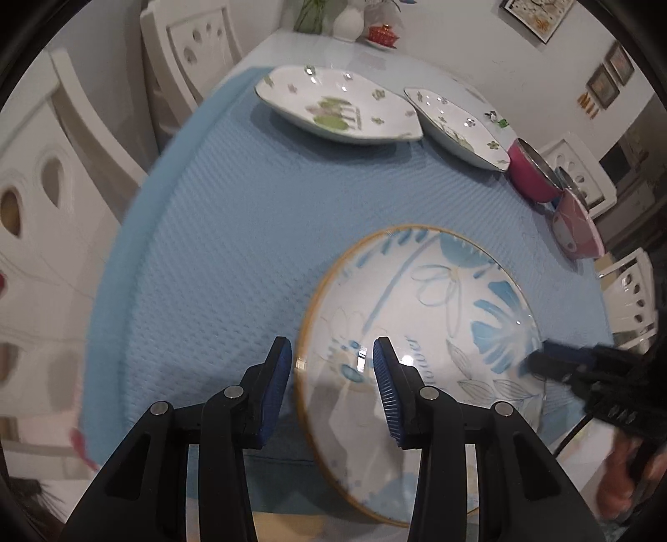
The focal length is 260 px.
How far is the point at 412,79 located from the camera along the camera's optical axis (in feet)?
1.465

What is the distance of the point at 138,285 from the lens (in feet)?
0.408

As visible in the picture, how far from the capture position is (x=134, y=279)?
12.5 centimetres

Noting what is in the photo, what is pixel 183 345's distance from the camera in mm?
121

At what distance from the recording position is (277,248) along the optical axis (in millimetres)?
162

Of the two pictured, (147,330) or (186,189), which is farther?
(186,189)

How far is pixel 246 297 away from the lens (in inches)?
5.62

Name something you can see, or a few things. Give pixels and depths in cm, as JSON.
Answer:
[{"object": "round plate", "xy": [422, 325], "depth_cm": 15.5}, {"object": "blue mat", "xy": [250, 229], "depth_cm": 16.2}]

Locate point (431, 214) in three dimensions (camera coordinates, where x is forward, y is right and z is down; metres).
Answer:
(0.217, 0.092, -0.059)

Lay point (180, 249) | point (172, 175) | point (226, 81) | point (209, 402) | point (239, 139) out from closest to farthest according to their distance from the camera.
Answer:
1. point (209, 402)
2. point (180, 249)
3. point (172, 175)
4. point (239, 139)
5. point (226, 81)

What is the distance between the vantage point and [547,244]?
0.908 ft

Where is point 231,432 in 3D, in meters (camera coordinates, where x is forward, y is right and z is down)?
(0.059, -0.028, 0.043)

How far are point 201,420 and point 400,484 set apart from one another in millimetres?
111

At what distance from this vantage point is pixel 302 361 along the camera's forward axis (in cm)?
11.2

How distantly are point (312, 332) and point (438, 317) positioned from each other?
0.090 metres

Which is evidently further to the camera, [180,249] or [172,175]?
[172,175]

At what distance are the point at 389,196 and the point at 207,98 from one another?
0.788 feet

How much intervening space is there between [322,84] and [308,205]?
0.695 ft
